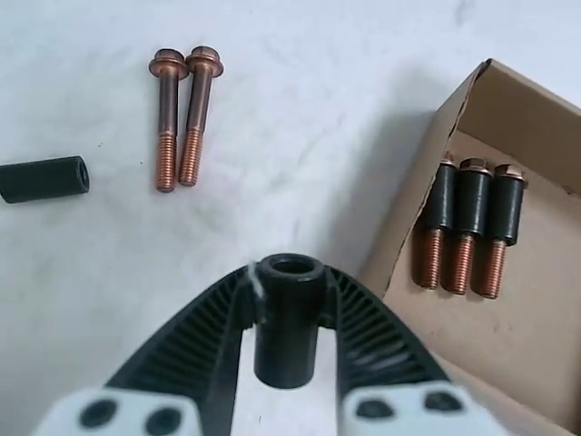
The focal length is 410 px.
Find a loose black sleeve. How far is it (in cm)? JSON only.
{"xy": [44, 178], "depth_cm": 18.8}
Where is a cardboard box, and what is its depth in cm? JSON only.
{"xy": [536, 118], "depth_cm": 22.1}
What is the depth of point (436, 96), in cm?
26.6
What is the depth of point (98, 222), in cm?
20.3
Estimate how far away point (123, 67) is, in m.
0.228
